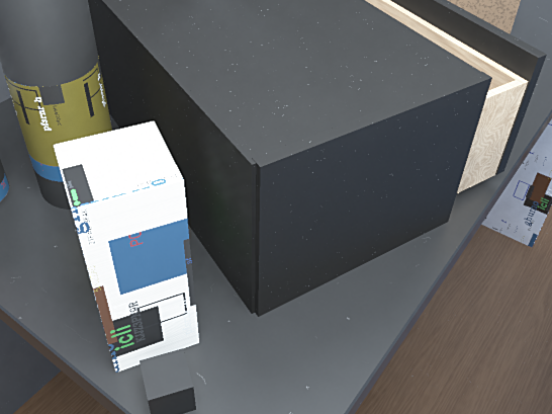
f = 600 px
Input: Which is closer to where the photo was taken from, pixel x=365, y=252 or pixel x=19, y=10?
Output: pixel x=19, y=10
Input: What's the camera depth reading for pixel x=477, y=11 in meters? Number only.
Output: 0.883
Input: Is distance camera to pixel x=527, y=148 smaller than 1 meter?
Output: Yes.
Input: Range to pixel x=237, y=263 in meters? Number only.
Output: 0.538
